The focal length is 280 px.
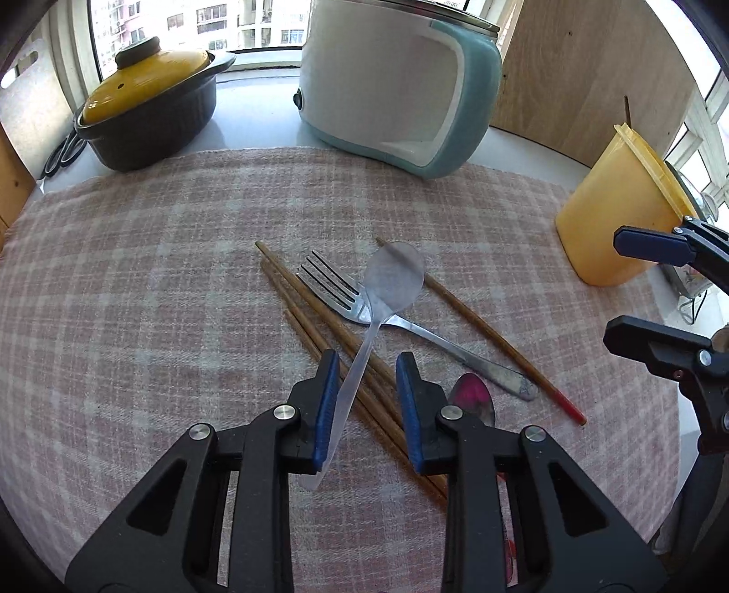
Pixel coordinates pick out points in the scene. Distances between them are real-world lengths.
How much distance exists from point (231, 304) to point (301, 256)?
55 millimetres

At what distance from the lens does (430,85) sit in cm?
15.3

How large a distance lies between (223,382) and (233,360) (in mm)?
15

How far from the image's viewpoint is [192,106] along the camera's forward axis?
181 mm

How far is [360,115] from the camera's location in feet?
0.633

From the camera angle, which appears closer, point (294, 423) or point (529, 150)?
point (294, 423)

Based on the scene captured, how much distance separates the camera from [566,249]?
0.231 meters

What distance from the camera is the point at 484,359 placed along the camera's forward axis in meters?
0.168

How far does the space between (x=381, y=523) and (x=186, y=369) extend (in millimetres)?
141

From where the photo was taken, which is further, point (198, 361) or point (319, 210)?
point (319, 210)

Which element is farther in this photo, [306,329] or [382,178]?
[382,178]

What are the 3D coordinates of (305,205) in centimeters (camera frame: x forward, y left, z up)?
(19.8, 4.4, 6.1)

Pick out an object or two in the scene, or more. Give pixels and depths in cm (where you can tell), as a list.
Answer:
- checked cloth (137, 297): 14.4 cm
- clear plastic spoon (385, 292)
- fork (360, 306): 17.0 cm
- chopsticks (319, 315): 16.2 cm
- white cooker (392, 78): 15.7 cm

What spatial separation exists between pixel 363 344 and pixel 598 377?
0.709 feet

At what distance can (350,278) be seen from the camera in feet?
0.583

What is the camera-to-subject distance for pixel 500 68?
127mm

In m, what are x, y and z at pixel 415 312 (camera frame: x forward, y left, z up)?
(0.175, -0.032, -0.015)

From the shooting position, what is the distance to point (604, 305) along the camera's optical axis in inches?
8.50
